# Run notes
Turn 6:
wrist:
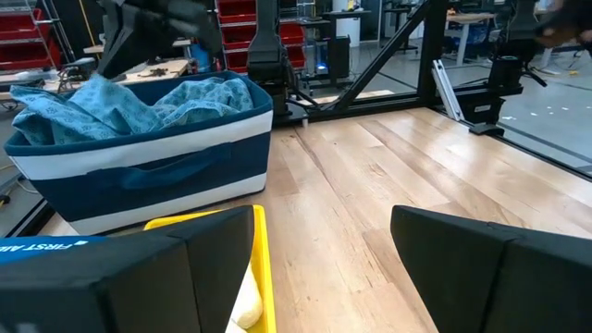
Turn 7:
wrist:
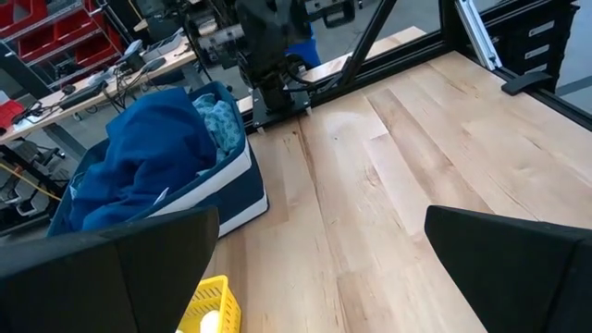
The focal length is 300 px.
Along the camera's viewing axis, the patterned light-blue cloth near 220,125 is 46.5 cm out.
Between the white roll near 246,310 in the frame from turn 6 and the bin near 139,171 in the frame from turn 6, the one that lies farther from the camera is the bin.
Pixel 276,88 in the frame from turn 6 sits 63.3 cm from the camera.
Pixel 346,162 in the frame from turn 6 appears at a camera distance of 50.4 cm.
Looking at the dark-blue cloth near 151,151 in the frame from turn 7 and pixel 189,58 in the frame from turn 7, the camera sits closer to the dark-blue cloth near 151,151 in the frame from turn 7.
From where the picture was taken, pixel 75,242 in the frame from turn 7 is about 6.0 cm away.
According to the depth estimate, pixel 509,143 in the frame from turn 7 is 38.2 cm from the camera.
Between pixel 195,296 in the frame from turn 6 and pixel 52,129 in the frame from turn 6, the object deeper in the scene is pixel 52,129 in the frame from turn 6.
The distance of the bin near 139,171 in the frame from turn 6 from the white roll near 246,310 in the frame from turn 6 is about 19.3 cm.
